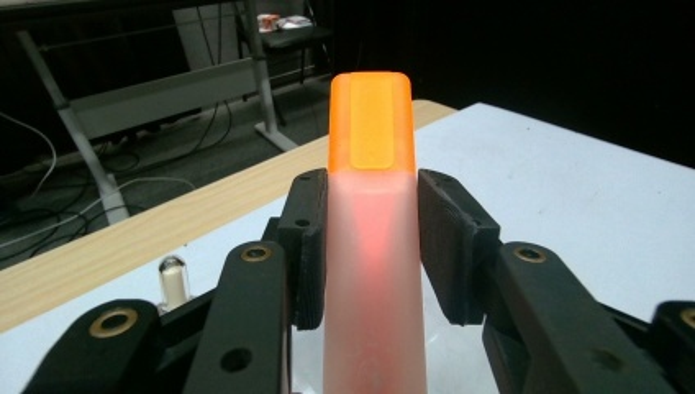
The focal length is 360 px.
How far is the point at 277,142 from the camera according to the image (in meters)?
1.708

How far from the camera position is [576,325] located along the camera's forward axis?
0.053 meters

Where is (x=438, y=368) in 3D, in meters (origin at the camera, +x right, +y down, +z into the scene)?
(0.050, 0.094, 0.194)

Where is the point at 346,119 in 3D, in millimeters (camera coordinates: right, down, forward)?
(0, -21, 95)

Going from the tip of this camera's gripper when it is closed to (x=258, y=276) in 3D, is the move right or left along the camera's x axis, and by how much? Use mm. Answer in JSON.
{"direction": "left", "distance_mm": 25}

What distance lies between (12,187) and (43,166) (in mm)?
150

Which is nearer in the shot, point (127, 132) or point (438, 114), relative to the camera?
point (438, 114)

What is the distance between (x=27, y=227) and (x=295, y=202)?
1676mm

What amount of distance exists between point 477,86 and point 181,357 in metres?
1.088

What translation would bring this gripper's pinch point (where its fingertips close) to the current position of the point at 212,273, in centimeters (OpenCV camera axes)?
(-10.6, 4.7, 14.0)

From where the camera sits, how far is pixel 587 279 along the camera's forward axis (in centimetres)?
23.7

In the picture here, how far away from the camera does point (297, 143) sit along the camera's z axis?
1.733 meters

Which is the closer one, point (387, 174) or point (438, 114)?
point (387, 174)

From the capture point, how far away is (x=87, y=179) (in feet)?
5.008

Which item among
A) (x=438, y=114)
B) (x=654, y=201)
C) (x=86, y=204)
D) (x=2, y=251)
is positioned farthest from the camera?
(x=86, y=204)

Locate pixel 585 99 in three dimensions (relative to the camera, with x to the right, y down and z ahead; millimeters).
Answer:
(497, -204, 737)

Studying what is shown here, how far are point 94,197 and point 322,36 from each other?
1.271 m

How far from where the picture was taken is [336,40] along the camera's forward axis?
1.667 meters

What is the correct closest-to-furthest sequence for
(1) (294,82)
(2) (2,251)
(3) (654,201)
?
1. (3) (654,201)
2. (2) (2,251)
3. (1) (294,82)

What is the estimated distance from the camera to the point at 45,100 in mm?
1486

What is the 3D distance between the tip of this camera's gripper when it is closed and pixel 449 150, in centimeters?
28.5

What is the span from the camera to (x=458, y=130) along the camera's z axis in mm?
409

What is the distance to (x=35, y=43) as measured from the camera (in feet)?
3.573

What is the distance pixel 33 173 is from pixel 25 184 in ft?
0.274

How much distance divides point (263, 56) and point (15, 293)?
1.465 metres

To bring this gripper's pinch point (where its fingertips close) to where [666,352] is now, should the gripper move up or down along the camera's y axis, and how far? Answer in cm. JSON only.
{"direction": "down", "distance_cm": 1.7}

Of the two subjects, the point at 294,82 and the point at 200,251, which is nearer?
the point at 200,251
